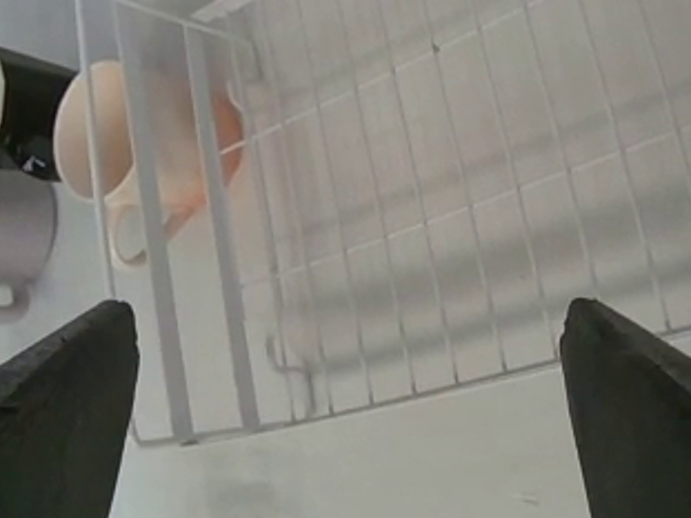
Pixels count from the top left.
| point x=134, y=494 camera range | 628 mm |
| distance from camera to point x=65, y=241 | 686 mm |
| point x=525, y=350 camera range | 455 mm |
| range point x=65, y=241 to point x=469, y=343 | 362 mm |
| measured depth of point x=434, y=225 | 489 mm |
